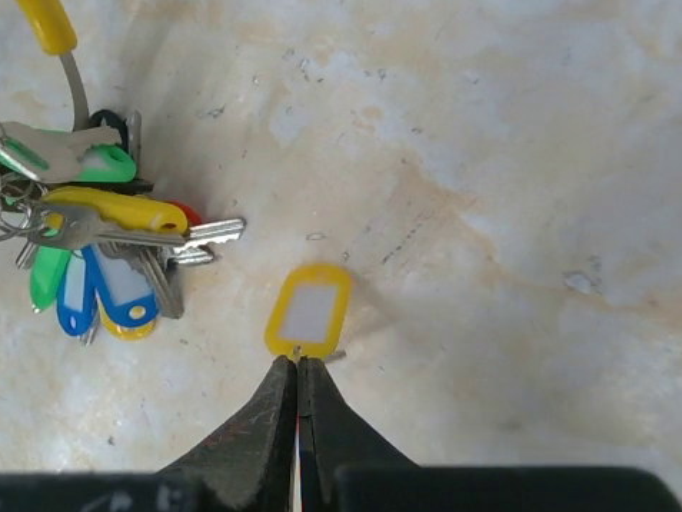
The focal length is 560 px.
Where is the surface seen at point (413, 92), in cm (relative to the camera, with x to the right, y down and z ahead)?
(2.3, -5.1, 18.1)

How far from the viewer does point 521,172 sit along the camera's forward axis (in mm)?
171

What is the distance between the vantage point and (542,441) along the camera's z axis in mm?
174

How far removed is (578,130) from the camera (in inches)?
6.50

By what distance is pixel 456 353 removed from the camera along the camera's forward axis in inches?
7.15

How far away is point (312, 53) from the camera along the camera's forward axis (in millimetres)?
193

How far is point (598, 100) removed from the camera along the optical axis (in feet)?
0.534

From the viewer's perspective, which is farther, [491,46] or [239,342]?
[239,342]

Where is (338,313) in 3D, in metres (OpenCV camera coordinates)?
(-0.001, 0.017, 0.168)

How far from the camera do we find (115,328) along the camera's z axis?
216 mm

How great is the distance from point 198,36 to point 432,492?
0.683ft

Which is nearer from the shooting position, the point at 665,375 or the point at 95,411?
the point at 665,375

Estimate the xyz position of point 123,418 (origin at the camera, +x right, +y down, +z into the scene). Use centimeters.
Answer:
(-9.5, 7.1, 23.6)

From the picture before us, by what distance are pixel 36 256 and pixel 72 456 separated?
0.094m

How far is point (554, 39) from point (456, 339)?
0.306ft

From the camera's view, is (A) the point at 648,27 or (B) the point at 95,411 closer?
(A) the point at 648,27

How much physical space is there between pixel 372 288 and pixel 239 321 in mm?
55

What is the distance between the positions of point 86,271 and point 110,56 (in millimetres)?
87

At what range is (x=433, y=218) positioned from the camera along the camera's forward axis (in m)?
0.182

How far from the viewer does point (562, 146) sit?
0.167 meters

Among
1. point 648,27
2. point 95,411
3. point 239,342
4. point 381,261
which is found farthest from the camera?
point 95,411

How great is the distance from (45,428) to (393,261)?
19.0 cm

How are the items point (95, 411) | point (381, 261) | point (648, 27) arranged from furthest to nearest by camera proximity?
point (95, 411) → point (381, 261) → point (648, 27)
